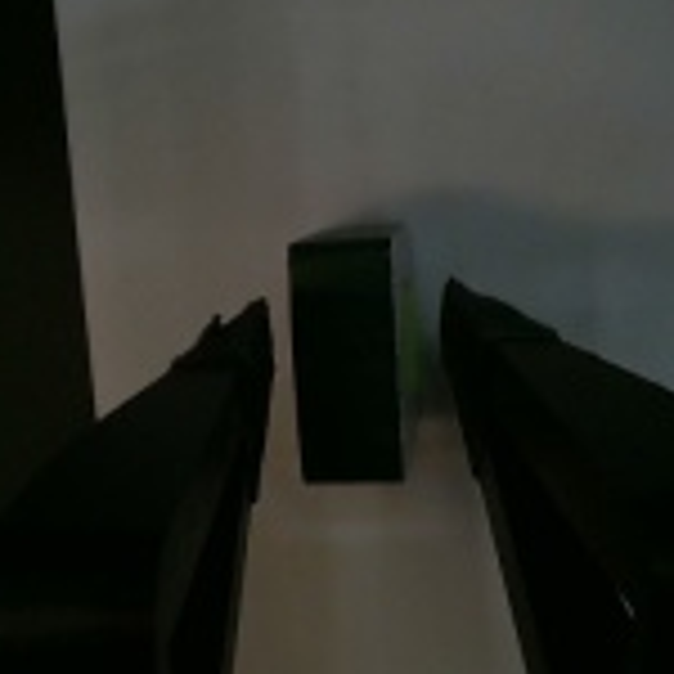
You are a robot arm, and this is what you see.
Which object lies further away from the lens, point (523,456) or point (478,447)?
point (478,447)
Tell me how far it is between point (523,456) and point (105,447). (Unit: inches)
2.4
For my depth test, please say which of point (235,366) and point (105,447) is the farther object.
point (235,366)
